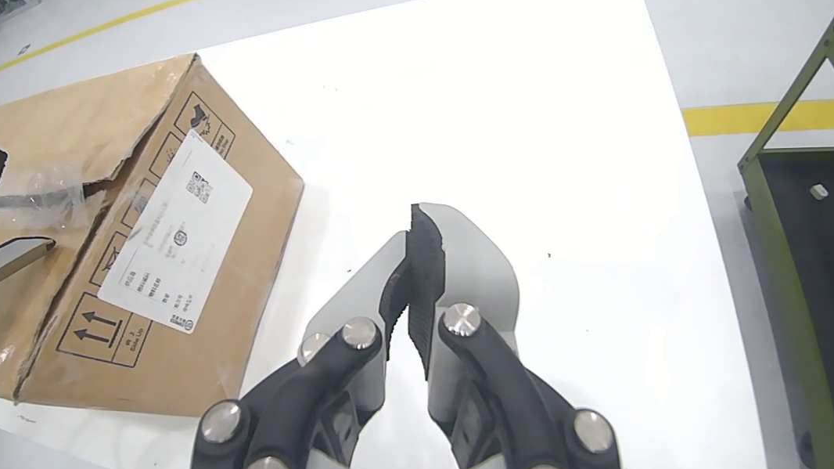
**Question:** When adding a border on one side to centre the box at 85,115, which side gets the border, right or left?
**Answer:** left

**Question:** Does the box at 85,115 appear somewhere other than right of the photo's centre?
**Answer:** yes

